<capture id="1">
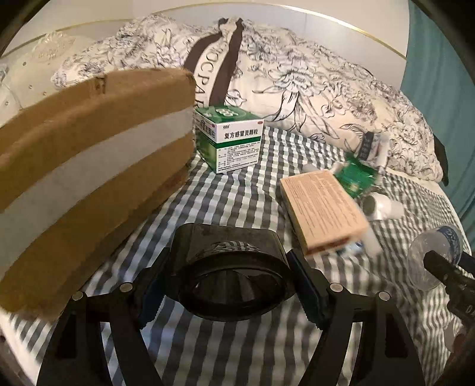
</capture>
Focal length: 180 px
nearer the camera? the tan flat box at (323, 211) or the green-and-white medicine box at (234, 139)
tan flat box

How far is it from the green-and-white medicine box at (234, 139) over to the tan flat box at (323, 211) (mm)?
146

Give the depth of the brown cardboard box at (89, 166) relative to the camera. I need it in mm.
91

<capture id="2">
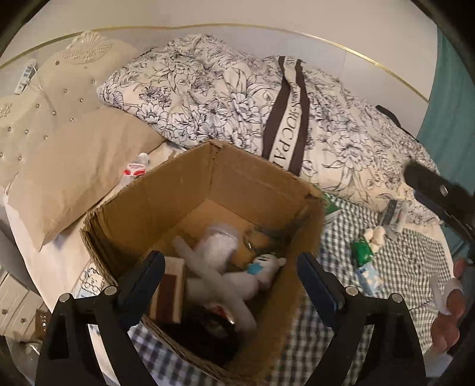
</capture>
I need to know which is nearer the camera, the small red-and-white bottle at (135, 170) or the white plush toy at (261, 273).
white plush toy

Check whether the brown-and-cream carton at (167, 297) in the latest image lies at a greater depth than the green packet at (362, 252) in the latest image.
no

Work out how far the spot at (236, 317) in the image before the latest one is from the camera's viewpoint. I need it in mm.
97

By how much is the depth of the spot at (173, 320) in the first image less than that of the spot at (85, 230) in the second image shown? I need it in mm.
23

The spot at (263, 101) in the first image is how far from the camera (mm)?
338

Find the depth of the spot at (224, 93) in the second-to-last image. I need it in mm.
347

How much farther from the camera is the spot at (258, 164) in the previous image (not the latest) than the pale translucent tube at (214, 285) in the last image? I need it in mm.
83

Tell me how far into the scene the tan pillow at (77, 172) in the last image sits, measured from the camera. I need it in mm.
295

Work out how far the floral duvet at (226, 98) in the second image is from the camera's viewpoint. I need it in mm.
481

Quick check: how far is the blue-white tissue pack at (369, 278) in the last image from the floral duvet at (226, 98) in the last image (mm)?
599

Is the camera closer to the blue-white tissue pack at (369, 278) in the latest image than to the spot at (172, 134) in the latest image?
yes

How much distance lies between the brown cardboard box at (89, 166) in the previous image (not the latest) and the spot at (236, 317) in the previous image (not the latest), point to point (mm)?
135

